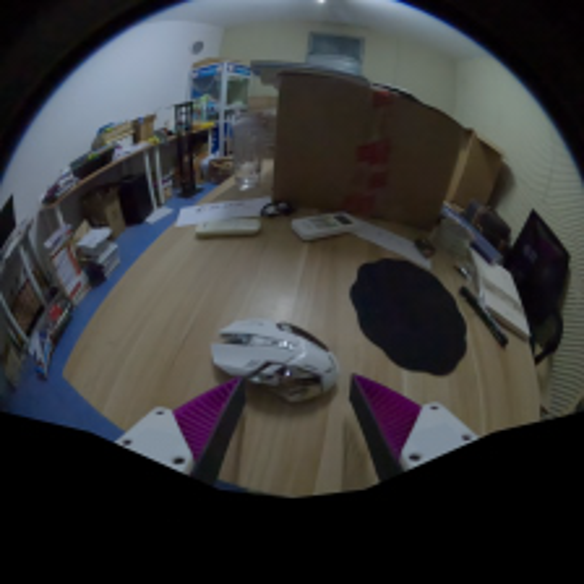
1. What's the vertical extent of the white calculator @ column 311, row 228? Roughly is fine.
2 cm
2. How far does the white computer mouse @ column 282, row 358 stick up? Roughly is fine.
4 cm
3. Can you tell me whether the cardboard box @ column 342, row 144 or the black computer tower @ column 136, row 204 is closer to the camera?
the cardboard box
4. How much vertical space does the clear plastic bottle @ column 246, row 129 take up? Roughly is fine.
19 cm
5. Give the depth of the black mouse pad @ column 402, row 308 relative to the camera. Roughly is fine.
30 cm
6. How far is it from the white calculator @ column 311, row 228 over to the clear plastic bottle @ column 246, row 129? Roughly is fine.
32 cm
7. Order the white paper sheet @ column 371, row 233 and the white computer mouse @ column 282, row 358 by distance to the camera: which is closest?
the white computer mouse
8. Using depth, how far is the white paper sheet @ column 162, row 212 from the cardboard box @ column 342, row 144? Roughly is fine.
212 cm
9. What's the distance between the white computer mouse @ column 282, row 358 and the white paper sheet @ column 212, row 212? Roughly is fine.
38 cm
